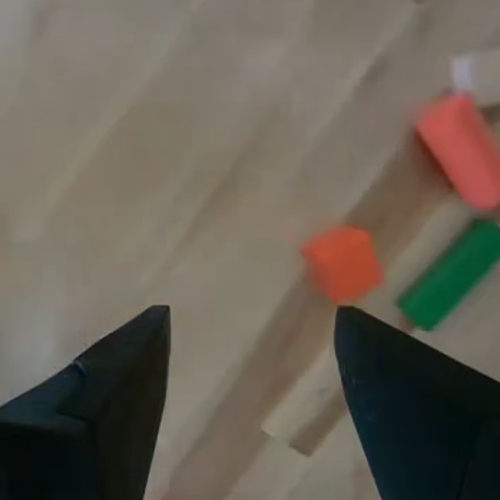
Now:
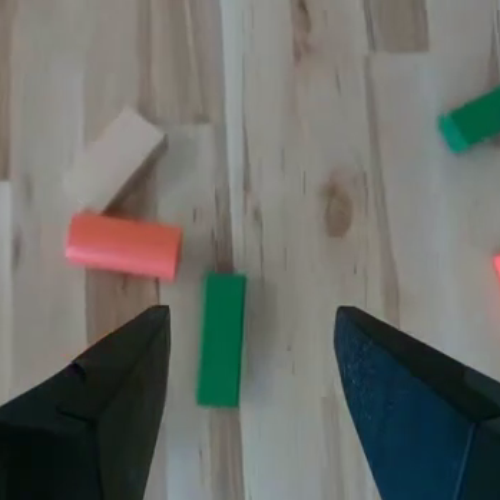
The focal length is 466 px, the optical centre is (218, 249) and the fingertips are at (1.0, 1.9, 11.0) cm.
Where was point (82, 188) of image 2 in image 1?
[475, 73]
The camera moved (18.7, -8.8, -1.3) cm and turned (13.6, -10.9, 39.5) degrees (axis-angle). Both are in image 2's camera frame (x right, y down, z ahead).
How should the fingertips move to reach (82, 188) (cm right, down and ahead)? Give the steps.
Same point in image 1: (475, 73)
Lens distortion: small
Corrected for the turn = (475, 73) rotated by (-13.6, 10.9, -39.5) degrees = (421, 24)
Disparity in x = 421 - 82 = 339 px
Pixels from centre = 421 - 218 = 203 px
Depth = (focal length · move right - pixels from centre · move ahead) / disparity = (466 · 18.7 - 203 · (-1.3)) / 339 = (8714.2 - (-263.9)) / 339 = 8978.1 / 339 = 26.5 cm
Right of the camera = (x - centre x) · depth / focal length = (82 - 218) · 26.5 / 466 = -7.7 cm
Down from the camera = (y - centre y) · depth / focal length = (188 - 249) · 26.5 / 466 = -3.5 cm
From the fingertips = (right, down, depth) - fingertips = (-7.7, -3.5, 26.5) - (1.0, 1.9, 11.0) = (-8.7, -5.4, 15.5) cm
Between the fingers? no
